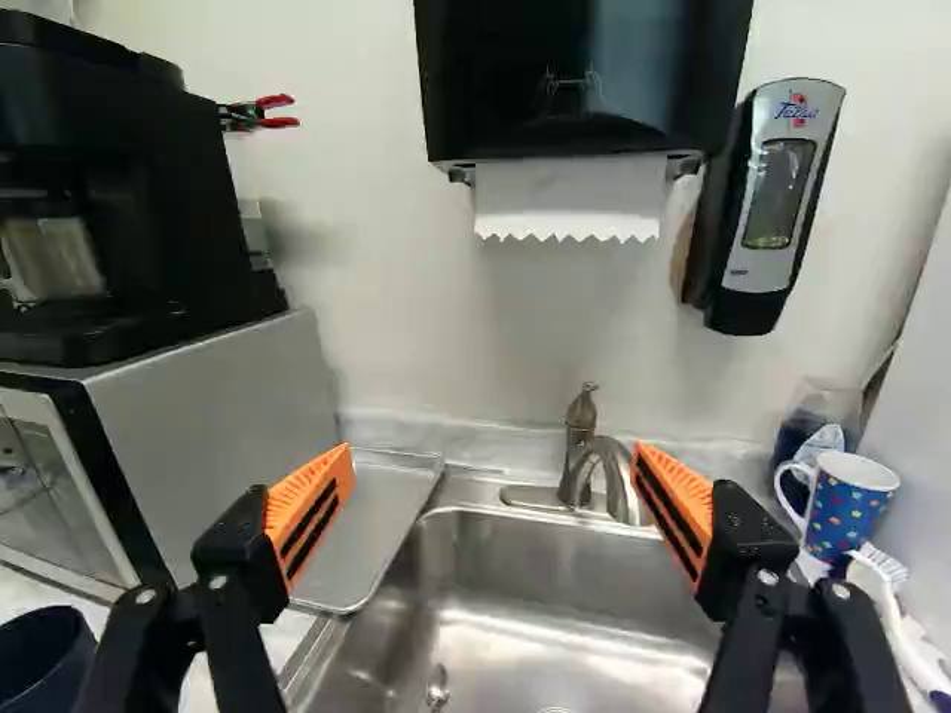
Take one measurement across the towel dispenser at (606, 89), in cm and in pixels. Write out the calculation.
Real span ≈ 28.9 cm
Opposite edges: (422, 89), (736, 89)
Span in the image = 736 - 422 = 314 px
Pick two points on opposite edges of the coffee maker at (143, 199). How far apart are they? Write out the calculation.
Real span ≈ 32.9 cm
Opposite edges: (143, 54), (143, 351)
Span in the image = 351 - 54 = 297 px
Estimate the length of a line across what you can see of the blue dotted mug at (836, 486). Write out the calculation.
Real span ≈ 12.3 cm
Opposite edges: (821, 454), (864, 541)
Span in the image = √((864 - 821)² + (541 - 454)²) = 97 px
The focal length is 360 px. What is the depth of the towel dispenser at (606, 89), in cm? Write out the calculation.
Distance = focal length · real span / span in the image = 360 · 28.9 / 314 = 33.1 cm
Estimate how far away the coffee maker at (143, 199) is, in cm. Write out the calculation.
Distance = focal length · real span / span in the image = 360 · 32.9 / 297 = 39.9 cm
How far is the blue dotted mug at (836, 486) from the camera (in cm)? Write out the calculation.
Distance = focal length · real span / span in the image = 360 · 12.3 / 97 = 45.6 cm
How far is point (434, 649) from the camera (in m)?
0.59
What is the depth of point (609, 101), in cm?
31.9
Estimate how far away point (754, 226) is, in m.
0.43
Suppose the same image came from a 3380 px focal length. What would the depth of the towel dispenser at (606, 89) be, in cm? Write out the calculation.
Distance = focal length · real span / span in the image = 3380 · 28.9 / 314 = 311.1 cm
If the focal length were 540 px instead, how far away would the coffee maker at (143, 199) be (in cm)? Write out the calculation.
Distance = focal length · real span / span in the image = 540 · 32.9 / 297 = 59.8 cm
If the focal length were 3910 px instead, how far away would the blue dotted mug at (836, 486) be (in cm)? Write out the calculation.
Distance = focal length · real span / span in the image = 3910 · 12.3 / 97 = 495.8 cm
